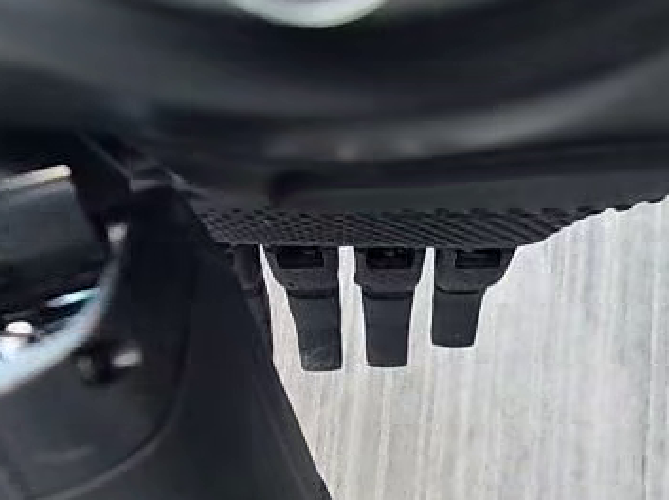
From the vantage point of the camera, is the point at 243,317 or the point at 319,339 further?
the point at 319,339

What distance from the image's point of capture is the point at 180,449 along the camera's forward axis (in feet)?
0.187

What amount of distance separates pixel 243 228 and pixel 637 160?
0.053 metres

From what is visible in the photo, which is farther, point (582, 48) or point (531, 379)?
point (531, 379)

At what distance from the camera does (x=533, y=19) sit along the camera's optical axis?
0.052 metres

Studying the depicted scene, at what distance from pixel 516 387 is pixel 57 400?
21.75 inches

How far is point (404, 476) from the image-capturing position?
1.956ft

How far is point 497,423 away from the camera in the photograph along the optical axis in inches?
21.59

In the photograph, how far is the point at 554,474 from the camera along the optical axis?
503 millimetres

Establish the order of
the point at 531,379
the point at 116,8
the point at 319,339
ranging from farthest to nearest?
1. the point at 531,379
2. the point at 319,339
3. the point at 116,8

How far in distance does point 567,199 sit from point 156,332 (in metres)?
0.051

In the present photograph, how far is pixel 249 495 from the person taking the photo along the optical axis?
0.065 m

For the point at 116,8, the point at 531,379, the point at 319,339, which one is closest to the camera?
the point at 116,8

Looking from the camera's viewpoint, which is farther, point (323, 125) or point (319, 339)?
point (319, 339)

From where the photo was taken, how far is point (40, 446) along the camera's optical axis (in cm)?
5.1

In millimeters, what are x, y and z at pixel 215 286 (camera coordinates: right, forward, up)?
(-13, 65, -4)

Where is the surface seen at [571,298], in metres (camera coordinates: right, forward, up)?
(0.231, 0.544, -0.048)

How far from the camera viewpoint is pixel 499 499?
52.4 cm

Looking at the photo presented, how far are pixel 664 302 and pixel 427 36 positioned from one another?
530mm

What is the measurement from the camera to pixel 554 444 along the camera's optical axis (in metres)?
0.510

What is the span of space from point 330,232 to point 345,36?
0.039m

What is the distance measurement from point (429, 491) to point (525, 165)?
57.7 centimetres

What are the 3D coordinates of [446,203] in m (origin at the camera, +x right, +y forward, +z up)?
(0.014, 0.071, 0.006)
